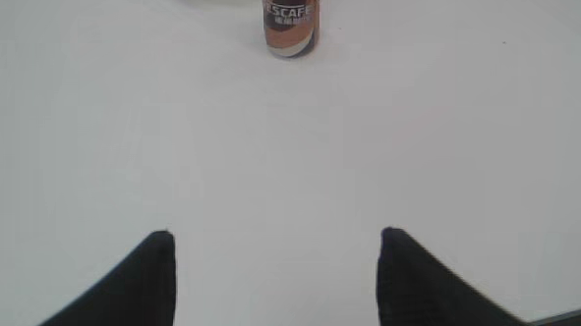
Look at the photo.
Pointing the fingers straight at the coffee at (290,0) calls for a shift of 17 mm right and 29 mm up.
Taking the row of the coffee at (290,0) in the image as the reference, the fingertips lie below it.
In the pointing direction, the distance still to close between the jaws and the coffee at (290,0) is 366 mm.
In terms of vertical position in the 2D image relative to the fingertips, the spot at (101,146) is further up.
